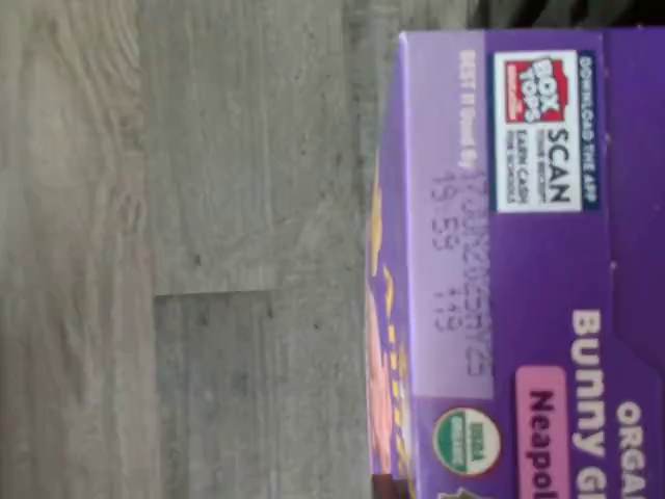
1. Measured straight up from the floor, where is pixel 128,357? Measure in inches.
0.0 in.
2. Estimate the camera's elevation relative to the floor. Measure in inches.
16.8 in.
